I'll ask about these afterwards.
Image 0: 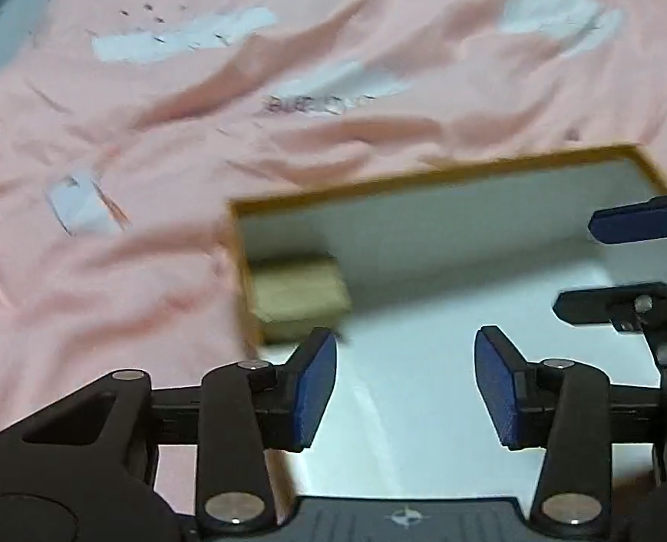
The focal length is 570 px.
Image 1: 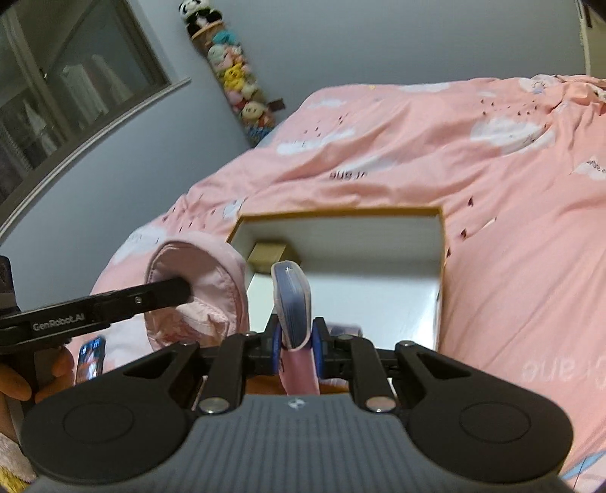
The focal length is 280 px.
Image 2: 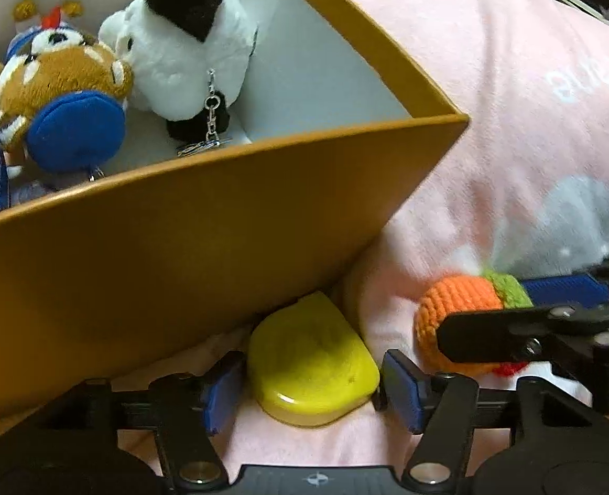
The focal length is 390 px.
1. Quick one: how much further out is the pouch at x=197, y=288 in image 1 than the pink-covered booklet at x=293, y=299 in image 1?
62 mm
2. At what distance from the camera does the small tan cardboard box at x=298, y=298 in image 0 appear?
361 mm
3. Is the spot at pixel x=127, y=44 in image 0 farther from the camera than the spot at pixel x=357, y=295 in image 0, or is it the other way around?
The spot at pixel x=127, y=44 in image 0
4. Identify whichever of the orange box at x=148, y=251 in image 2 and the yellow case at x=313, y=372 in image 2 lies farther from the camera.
The yellow case
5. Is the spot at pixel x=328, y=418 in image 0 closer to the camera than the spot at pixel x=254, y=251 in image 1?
Yes
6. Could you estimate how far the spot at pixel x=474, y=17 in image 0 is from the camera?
641 mm
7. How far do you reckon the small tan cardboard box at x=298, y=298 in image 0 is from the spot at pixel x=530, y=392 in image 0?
264 mm
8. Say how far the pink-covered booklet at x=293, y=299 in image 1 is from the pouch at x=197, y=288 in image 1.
92 mm
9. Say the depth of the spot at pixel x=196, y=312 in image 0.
369 mm
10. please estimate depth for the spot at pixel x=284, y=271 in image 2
133 mm
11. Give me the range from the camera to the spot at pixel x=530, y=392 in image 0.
104 mm
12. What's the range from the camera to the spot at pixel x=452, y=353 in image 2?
130 mm
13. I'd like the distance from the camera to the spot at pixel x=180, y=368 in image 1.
72 mm
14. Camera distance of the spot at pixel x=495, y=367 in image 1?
184 mm
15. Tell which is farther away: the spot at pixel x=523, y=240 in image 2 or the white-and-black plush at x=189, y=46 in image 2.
The white-and-black plush at x=189, y=46 in image 2
